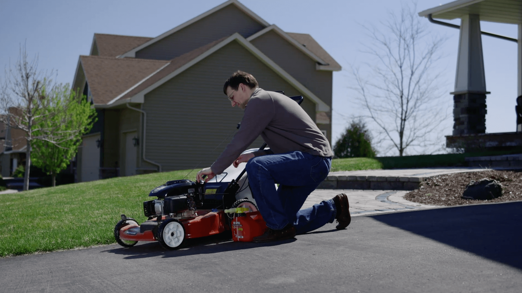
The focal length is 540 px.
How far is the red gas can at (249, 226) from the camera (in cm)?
501.6
